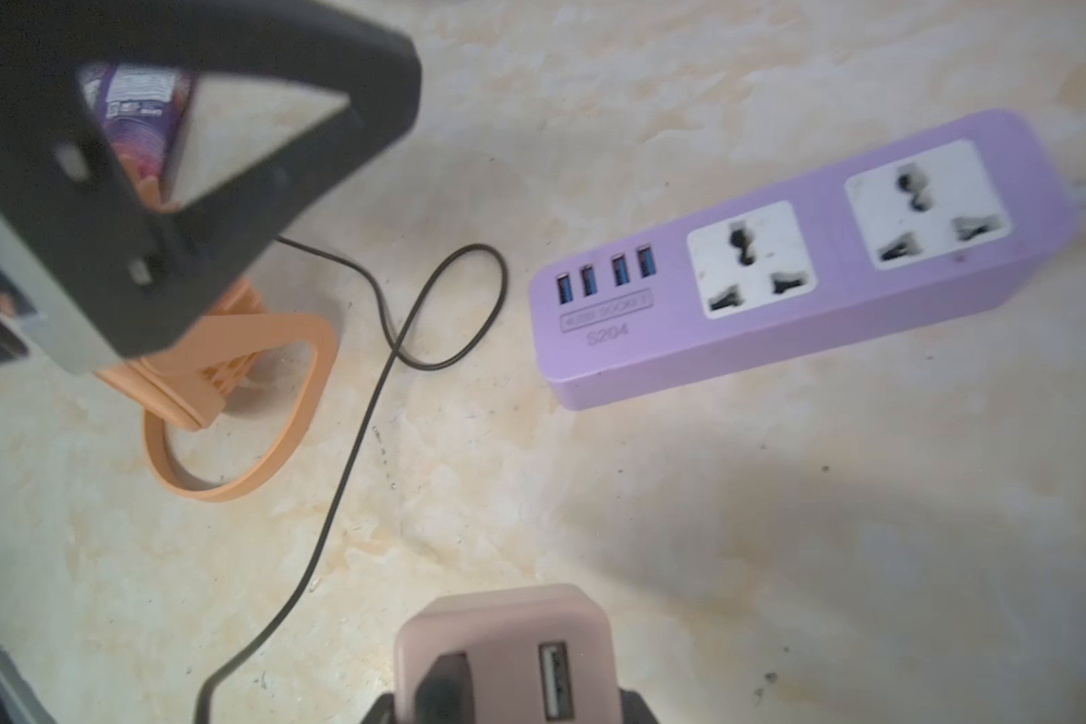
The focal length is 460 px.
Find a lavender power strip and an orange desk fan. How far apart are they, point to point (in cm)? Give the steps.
Lavender power strip: pixel (796, 260), depth ≈ 14.1 cm
Orange desk fan: pixel (180, 388), depth ≈ 20.4 cm
Offset in the image plane ≈ 23.5 cm
Depth offset = 20.4 − 14.1 = 6.3 cm
Distance = √(offset in the image plane² + depth offset²) = √(23.5² + 6.3²) = 24.3 cm
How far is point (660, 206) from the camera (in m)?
0.198
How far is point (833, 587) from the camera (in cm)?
14.6
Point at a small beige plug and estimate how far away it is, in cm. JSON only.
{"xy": [508, 675], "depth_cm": 8.4}
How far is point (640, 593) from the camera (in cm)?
16.7
